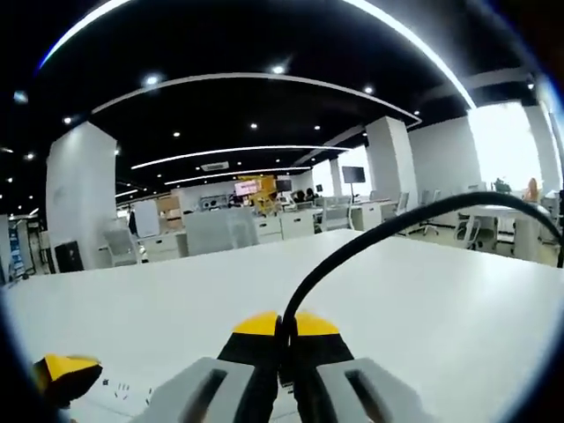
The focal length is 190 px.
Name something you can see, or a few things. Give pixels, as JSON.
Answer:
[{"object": "data cable", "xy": [370, 239]}]

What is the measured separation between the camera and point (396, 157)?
300.8cm

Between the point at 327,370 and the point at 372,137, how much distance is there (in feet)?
14.486

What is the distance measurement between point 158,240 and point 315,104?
3414 mm

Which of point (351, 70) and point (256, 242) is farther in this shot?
point (351, 70)

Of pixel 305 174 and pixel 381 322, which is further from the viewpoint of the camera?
pixel 305 174

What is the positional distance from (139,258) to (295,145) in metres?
4.354

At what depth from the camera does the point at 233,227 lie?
1.142 metres

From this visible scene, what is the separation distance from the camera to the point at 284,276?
37.8 centimetres

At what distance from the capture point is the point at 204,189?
4799 millimetres

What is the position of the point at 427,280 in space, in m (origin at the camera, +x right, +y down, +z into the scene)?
(0.251, 0.100, 0.244)

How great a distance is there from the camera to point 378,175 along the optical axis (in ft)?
11.719

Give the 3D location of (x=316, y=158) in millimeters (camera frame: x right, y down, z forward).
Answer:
(946, -1918, 5157)

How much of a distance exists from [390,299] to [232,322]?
9.09 inches

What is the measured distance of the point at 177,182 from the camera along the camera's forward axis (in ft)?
15.144

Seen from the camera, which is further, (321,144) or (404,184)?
(321,144)

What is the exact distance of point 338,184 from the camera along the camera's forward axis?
505.1 cm

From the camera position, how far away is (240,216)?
115.7 cm
